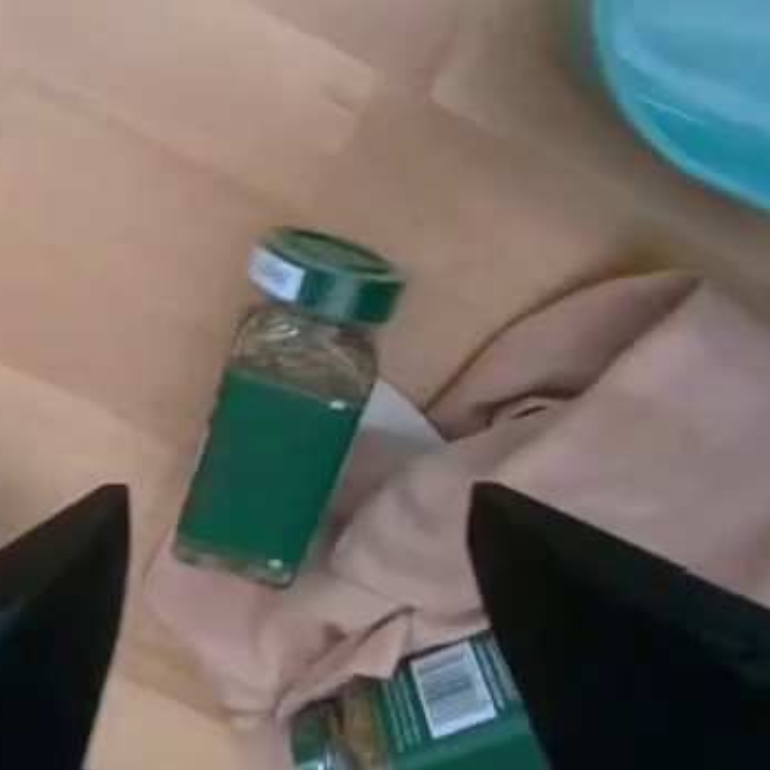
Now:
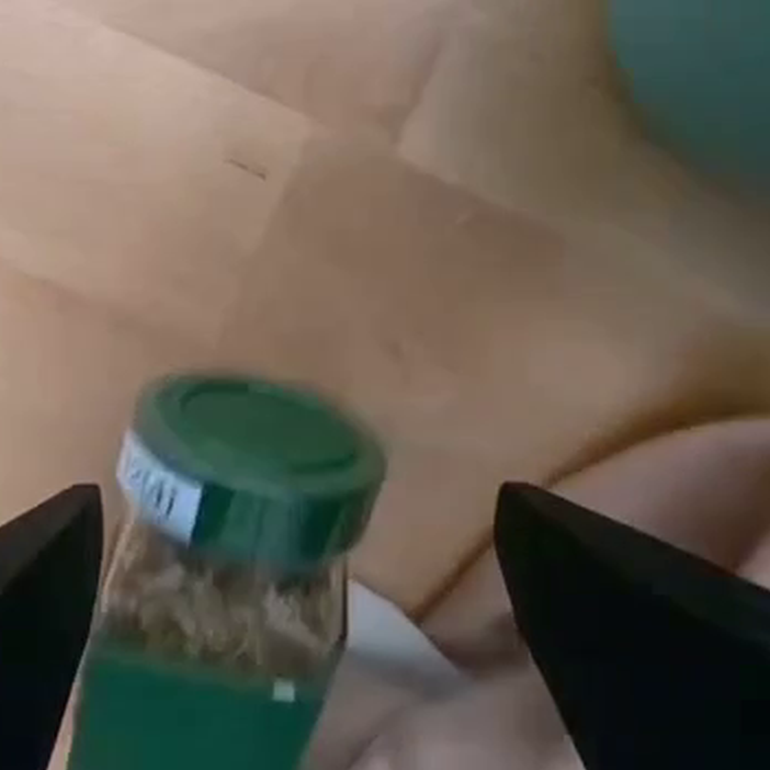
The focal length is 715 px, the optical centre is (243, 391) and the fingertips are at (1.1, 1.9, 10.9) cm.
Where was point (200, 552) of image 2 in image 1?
[299, 308]
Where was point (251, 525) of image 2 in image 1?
[330, 292]
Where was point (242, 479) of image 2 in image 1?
[327, 267]
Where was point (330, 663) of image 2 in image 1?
[366, 392]
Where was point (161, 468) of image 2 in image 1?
[280, 261]
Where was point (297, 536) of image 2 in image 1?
[354, 302]
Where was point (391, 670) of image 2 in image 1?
[402, 442]
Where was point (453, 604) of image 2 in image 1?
[446, 402]
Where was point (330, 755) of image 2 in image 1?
[358, 485]
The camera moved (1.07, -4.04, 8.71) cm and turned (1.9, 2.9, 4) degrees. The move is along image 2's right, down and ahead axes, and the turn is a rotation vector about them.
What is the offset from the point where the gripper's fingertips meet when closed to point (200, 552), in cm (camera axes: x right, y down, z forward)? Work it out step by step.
Match in image 1: (299, 308)
Lens distortion: small
Corrected for the turn = (299, 308) rotated by (-1.9, -2.9, -4) degrees = (258, 330)
Parallax in y = 330 − 552 = -222 px
Pixels from centre = 330 − 391 = -61 px
Depth = (focal length × move down − pixels from centre × move ahead) ÷ parallax = (715 × (-4.04) − (-61) × 8.71) ÷ (-222) = (-2888.6 − (-531.31)) ÷ (-222) = -2357.29 ÷ (-222) = 10.6 cm
Right of the camera = (x − centre x) × depth ÷ focal length = (200 − 243) × 10.6 ÷ 715 = -0.6 cm
Down from the camera = (y − centre y) × depth ÷ focal length = (552 − 391) × 10.6 ÷ 715 = 2.4 cm
From the fingertips = (right, down, depth) − fingertips = (-0.6, 2.4, 10.6) − (1.1, 1.9, 10.9) = (-1.7, 0.5, -0.3) cm
Between the fingers? yes
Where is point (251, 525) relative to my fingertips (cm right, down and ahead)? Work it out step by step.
Match in image 1: (330, 292)
Lens distortion: small
Corrected for the turn = (330, 292) rotated by (-1.9, -2.9, -4) degrees = (287, 312)
Parallax in y = 312 − 525 = -213 px
Pixels from centre = 312 − 391 = -79 px
Depth = (focal length × move down − pixels from centre × move ahead) ÷ parallax = (715 × (-4.04) − (-79) × 8.71) ÷ (-213) = (-2888.6 − (-688.09)) ÷ (-213) = -2200.51 ÷ (-213) = 10.3 cm
Right of the camera = (x − centre x) × depth ÷ focal length = (251 − 243) × 10.3 ÷ 715 = 0.1 cm
Down from the camera = (y − centre y) × depth ÷ focal length = (525 − 391) × 10.3 ÷ 715 = 1.9 cm
From the fingertips = (right, down, depth) − fingertips = (0.1, 1.9, 10.3) − (1.1, 1.9, 10.9) = (-1.0, 0.0, -0.6) cm
Between the fingers? yes
